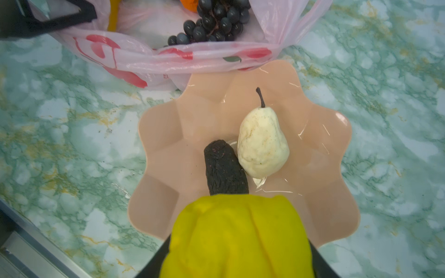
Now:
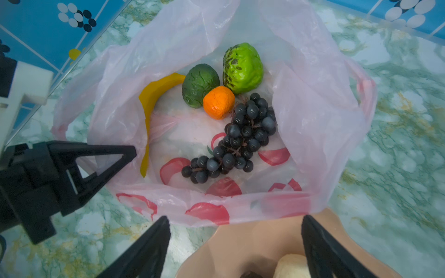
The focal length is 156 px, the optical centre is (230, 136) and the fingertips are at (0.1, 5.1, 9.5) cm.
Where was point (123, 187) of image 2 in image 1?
[81, 31]
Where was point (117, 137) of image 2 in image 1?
out of view
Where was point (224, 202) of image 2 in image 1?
[189, 46]
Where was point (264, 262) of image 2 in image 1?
[232, 139]
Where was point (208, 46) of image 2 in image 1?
out of view
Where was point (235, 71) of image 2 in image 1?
out of view
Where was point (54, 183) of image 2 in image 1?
out of view
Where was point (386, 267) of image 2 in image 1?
[333, 113]
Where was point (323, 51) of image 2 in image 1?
out of view
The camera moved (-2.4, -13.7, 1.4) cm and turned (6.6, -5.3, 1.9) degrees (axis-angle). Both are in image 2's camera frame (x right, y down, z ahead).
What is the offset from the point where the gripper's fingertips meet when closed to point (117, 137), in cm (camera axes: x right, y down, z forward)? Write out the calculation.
Same point in image 1: out of view, so can't triangulate
Depth by eye ≈ 19.4 cm
Right of the camera = (x - centre x) · depth / focal length = (117 - 230) · 19.4 / 156 = -14.1 cm
Down from the camera = (y - centre y) · depth / focal length = (137 - 136) · 19.4 / 156 = 0.1 cm
From the fingertips = (right, down, depth) - fingertips = (-14.1, 0.1, 19.4) - (0.1, 5.1, 9.5) = (-14.2, -5.0, 9.9) cm
Is that point where the fingertips would close? no
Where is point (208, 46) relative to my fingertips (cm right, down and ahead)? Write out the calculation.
Same point in image 1: out of view, so can't triangulate
Depth by eye ≈ 20.1 cm
Right of the camera ≈ -2.9 cm
Down from the camera ≈ -10.8 cm
From the fingertips = (right, down, depth) - fingertips = (-2.9, -10.8, 20.1) - (0.1, 5.1, 9.5) = (-3.0, -15.9, 10.6) cm
Is that point where the fingertips would close? no
